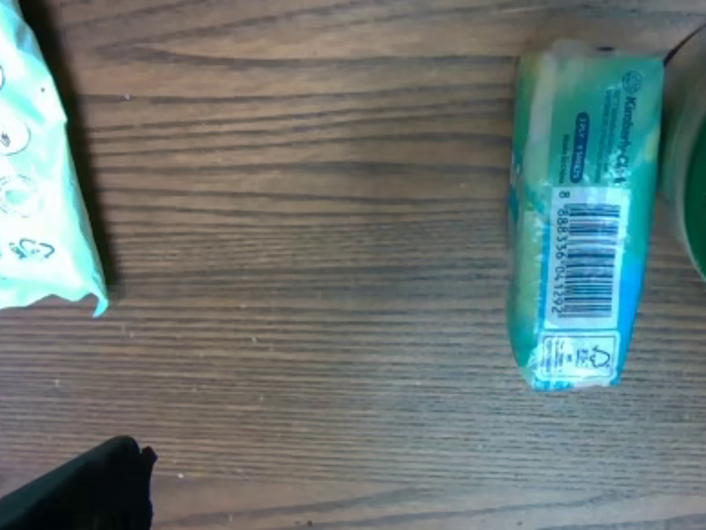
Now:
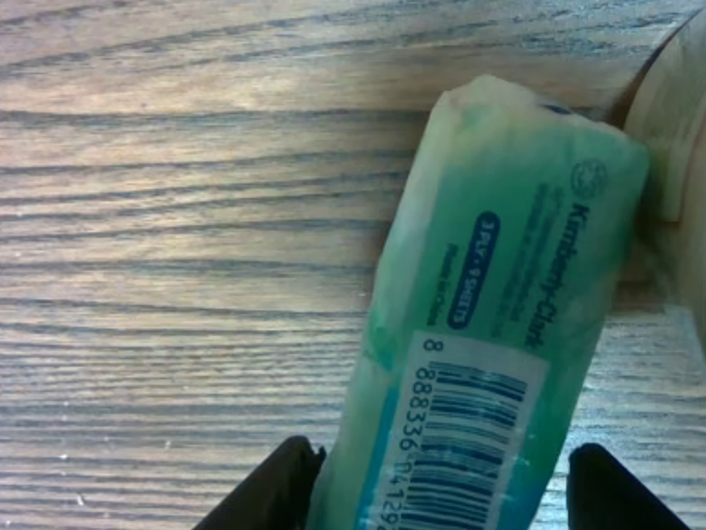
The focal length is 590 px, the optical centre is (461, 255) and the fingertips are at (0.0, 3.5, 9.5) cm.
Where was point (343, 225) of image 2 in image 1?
[450, 137]
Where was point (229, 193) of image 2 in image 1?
[372, 114]
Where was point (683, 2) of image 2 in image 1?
out of view
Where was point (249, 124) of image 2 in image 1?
[388, 66]
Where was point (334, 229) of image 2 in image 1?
[444, 139]
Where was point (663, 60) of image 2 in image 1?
[690, 45]
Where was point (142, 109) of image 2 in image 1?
[313, 56]
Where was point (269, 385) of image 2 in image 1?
[393, 252]
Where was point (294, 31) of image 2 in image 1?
[423, 1]
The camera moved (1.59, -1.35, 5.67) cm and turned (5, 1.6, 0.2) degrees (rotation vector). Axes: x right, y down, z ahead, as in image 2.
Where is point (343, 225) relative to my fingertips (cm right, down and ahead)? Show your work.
Match in image 1: (450, 137)
Lens distortion: small
Without the rotation = (450, 137) rotated by (-5, -1.6, -0.2) degrees = (433, 190)
Disparity in x = 433 - 343 = 90 px
Pixels from centre = 433 - 461 = -28 px
Depth = (focal length × move right - pixels from centre × move ahead) / disparity = (590 × 1.59 - (-28) × 5.67) / 90 = (938.1 - (-158.76)) / 90 = 1096.86 / 90 = 12.2 cm
Right of the camera = (x - centre x) × depth / focal length = (343 - 461) × 12.2 / 590 = -2.4 cm
Down from the camera = (y - centre y) × depth / focal length = (225 - 255) × 12.2 / 590 = -0.6 cm
Offset = (right, down, depth) - fingertips = (-2.4, -0.6, 12.2) - (0.0, 3.5, 9.5) = (-2.4, -4.1, 2.7) cm
Between the fingers? no
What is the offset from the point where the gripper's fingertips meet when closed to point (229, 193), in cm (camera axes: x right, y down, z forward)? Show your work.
Match in image 1: (372, 114)
Lens distortion: small
Without the rotation = (372, 114) rotated by (-5, -1.6, -0.2) degrees = (356, 167)
Disparity in x = 356 - 229 = 127 px
Pixels from centre = 356 - 461 = -105 px
Depth = (focal length × move right - pixels from centre × move ahead) / disparity = (590 × 1.59 - (-105) × 5.67) / 127 = (938.1 - (-595.35)) / 127 = 1533.45 / 127 = 12.1 cm
Right of the camera = (x - centre x) × depth / focal length = (229 - 461) × 12.1 / 590 = -4.8 cm
Down from the camera = (y - centre y) × depth / focal length = (193 - 255) × 12.1 / 590 = -1.3 cm
Offset = (right, down, depth) - fingertips = (-4.8, -1.3, 12.1) - (0.0, 3.5, 9.5) = (-4.8, -4.8, 2.6) cm
Between the fingers? no
